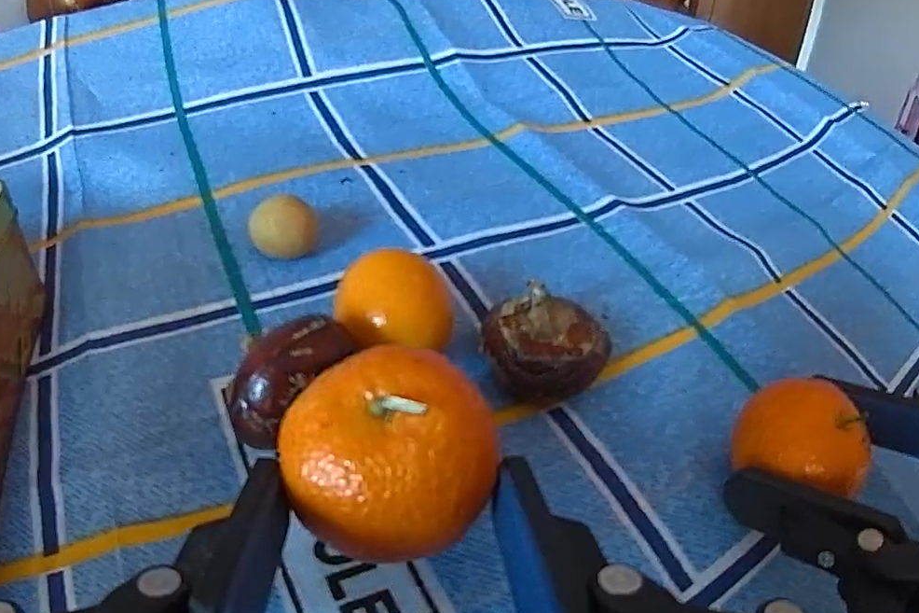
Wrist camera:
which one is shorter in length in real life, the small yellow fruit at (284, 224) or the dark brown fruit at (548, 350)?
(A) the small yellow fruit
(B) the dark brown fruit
A
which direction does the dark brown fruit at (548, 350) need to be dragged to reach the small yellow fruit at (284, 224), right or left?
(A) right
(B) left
B
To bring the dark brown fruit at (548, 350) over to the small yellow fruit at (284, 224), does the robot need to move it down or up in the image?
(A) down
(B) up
B
